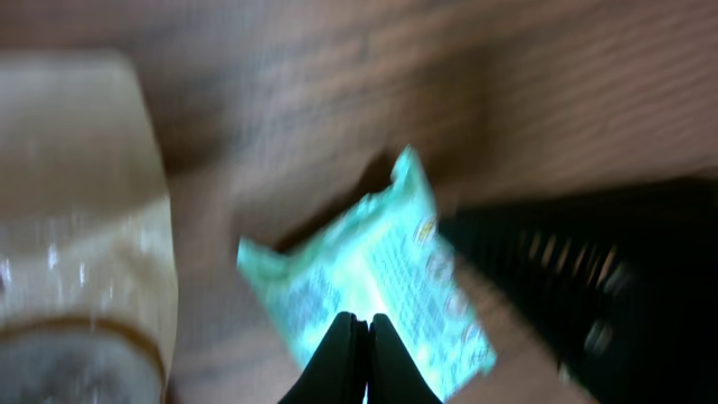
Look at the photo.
From the camera's angle, does the tan Pantree pouch at pixel 88,278 head right if it's pushed away from the teal packet at pixel 373,267?

no

If the arm slides the teal packet at pixel 373,267 to the right in the image, does that move it toward or away from the tan Pantree pouch at pixel 88,278?

away from

